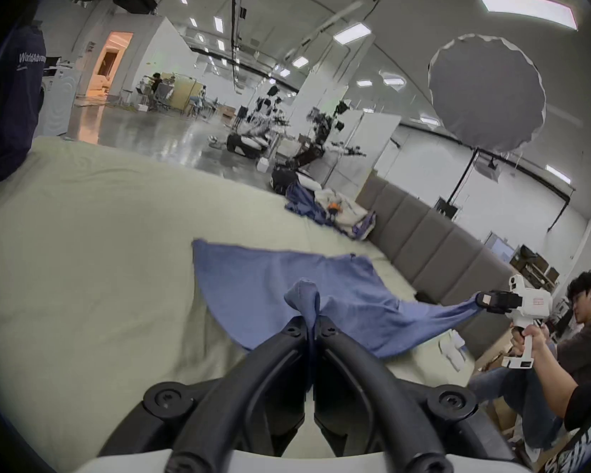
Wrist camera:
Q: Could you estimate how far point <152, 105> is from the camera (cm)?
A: The depth is 412.8 cm.
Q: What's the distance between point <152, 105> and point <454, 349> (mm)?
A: About 7323 mm, straight-line.
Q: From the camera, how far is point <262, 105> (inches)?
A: Approximately 129.1 in.
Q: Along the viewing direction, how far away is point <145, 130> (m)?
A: It's 2.777 m away.
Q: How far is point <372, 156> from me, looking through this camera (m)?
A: Depth: 2.621 m.
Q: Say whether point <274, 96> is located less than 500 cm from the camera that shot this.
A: yes
